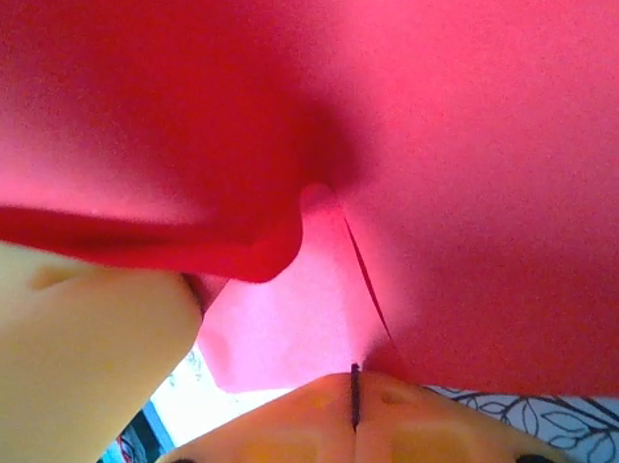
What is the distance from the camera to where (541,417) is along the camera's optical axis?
6.4 cm

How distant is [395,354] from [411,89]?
4.5 centimetres

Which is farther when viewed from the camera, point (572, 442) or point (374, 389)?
point (374, 389)

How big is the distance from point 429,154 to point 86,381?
0.053 m

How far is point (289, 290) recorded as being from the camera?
0.336 ft

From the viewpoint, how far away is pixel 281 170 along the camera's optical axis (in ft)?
0.257

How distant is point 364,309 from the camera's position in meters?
0.087

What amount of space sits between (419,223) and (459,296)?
1.1 cm

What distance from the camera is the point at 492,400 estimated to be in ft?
0.231

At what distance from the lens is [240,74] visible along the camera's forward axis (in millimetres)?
71

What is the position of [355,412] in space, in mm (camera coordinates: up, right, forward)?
(-26, 7, 75)

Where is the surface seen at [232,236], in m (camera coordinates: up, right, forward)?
(-0.001, -0.011, 0.078)

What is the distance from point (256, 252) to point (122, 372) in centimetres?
2.5

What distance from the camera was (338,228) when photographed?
82mm

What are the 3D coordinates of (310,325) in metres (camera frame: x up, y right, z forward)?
(-0.018, 0.000, 0.102)

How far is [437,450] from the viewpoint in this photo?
72 mm

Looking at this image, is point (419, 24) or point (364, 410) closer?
point (419, 24)

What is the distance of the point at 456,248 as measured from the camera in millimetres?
65

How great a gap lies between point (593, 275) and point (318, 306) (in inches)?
2.13

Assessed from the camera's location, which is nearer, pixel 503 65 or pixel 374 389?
pixel 503 65

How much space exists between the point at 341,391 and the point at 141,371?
0.098ft
